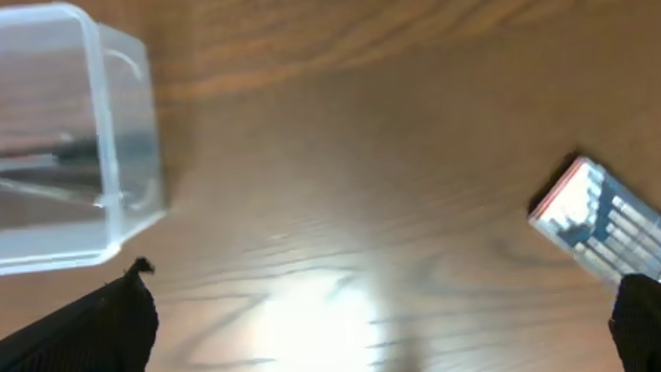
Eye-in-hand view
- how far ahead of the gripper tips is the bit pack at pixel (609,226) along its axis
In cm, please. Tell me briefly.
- The approach-axis offset between the TCP and the bit pack at pixel (609,226) is 28 cm.
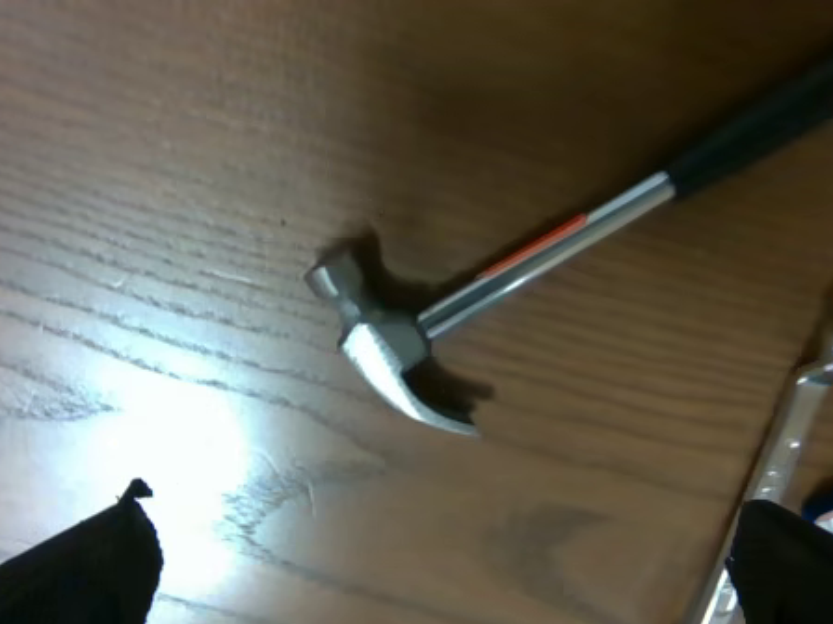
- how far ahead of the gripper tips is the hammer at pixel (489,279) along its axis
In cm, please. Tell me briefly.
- The approach-axis offset between the TCP and the hammer at pixel (489,279) is 10 cm.
